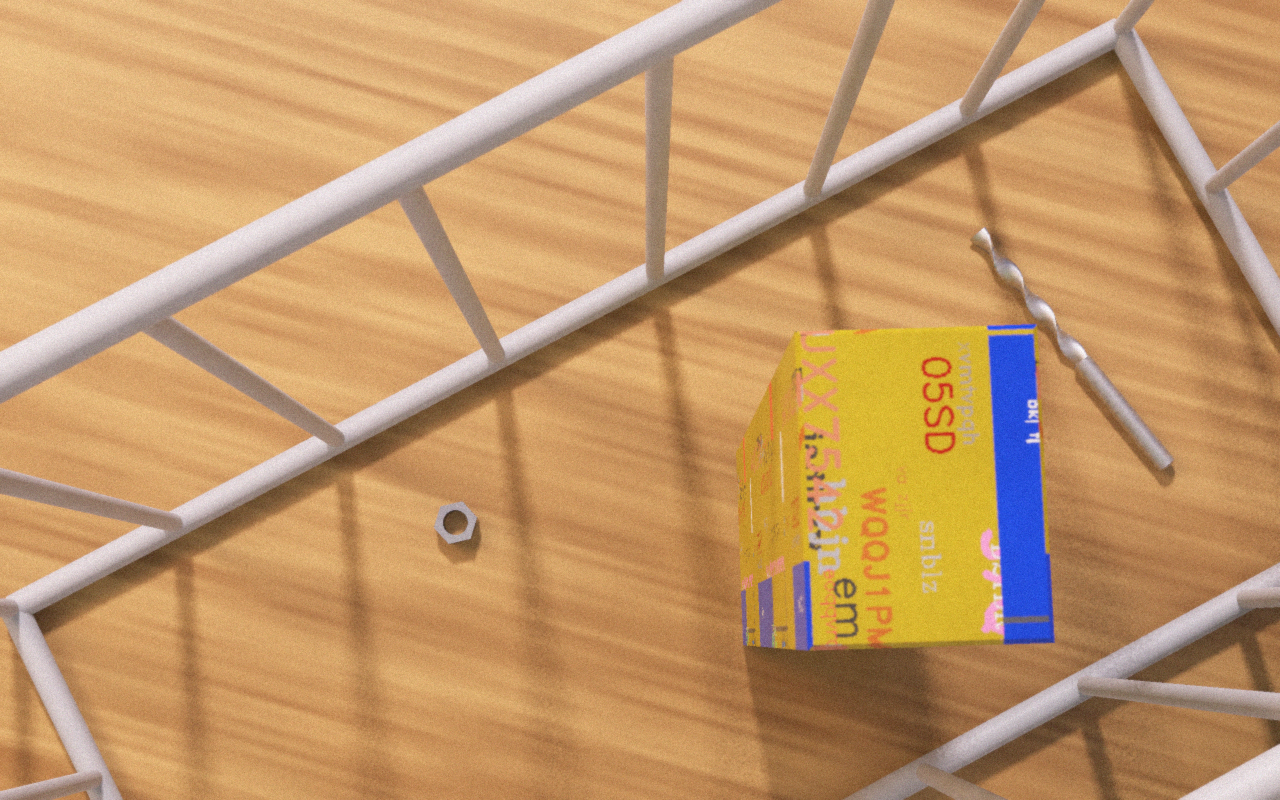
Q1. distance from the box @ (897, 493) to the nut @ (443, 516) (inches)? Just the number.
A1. 8.4

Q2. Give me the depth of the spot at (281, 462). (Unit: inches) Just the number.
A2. 19.1

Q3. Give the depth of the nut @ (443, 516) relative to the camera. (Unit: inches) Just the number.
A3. 19.2

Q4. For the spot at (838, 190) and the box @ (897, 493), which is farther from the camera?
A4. spot at (838, 190)

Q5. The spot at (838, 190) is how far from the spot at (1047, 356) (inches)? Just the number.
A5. 2.7

